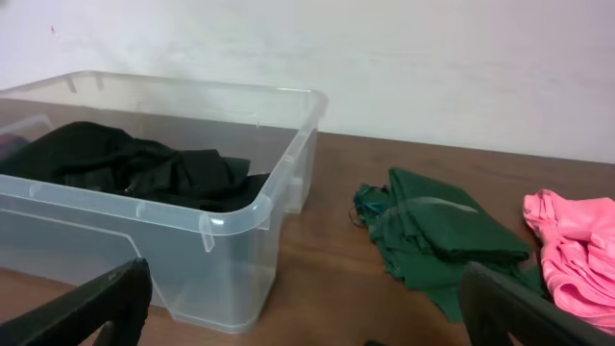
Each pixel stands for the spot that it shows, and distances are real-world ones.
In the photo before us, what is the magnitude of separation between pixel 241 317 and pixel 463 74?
0.514 metres

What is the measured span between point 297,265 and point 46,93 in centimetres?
40.7

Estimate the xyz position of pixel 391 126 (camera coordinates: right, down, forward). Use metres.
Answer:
(0.167, -0.087, 0.600)

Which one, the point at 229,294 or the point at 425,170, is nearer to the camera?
the point at 229,294

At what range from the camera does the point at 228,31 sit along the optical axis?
582 millimetres

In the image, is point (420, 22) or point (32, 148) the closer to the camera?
point (32, 148)

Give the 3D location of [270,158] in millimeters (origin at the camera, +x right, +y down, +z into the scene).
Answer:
(-49, -19, 447)

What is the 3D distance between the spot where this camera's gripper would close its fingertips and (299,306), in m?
0.208

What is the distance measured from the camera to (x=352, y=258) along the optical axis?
33.6 cm

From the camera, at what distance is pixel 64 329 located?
0.063 m

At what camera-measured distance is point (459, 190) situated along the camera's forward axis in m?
0.385

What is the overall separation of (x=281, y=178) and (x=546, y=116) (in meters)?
0.545

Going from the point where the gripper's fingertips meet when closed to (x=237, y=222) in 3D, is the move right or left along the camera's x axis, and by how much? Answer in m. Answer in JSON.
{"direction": "left", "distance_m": 0.038}

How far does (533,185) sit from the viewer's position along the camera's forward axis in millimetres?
472

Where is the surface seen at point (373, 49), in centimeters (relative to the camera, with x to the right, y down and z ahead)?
(12.0, -21.4, 54.4)

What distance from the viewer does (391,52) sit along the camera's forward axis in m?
0.539

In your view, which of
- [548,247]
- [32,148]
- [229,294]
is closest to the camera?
[229,294]

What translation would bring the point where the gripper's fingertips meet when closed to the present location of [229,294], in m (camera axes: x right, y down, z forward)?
(-0.055, 0.054, 0.131)

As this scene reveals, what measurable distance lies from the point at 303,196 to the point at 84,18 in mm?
610

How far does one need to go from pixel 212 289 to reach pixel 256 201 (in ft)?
0.264

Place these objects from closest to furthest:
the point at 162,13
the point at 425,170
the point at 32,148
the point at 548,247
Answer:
the point at 548,247 → the point at 32,148 → the point at 425,170 → the point at 162,13

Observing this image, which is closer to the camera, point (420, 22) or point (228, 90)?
point (228, 90)

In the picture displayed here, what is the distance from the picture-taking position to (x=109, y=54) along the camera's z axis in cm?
65.7

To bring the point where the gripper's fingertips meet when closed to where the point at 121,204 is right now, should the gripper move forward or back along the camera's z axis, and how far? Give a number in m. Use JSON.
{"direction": "forward", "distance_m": 0.094}

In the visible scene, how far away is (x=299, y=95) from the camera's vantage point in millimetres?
401

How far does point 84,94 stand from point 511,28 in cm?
66.7

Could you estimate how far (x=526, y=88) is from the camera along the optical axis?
1.710 ft
